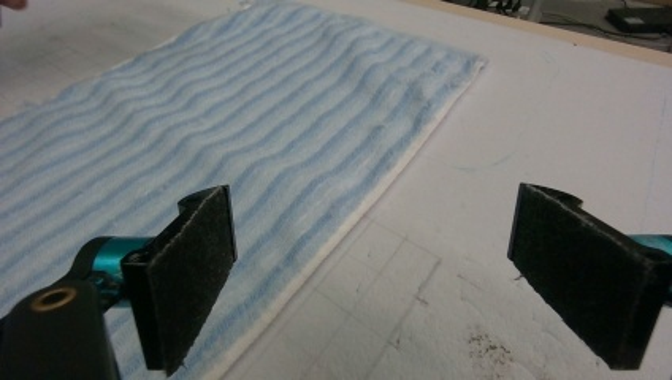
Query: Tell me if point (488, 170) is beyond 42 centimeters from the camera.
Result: No
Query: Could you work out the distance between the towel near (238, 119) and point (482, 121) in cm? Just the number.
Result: 16.9
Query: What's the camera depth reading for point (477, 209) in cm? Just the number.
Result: 18.5
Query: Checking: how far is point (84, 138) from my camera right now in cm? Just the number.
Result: 23.4
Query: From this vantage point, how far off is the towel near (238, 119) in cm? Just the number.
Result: 24.3
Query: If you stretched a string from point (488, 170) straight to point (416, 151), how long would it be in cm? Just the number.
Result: 4.4
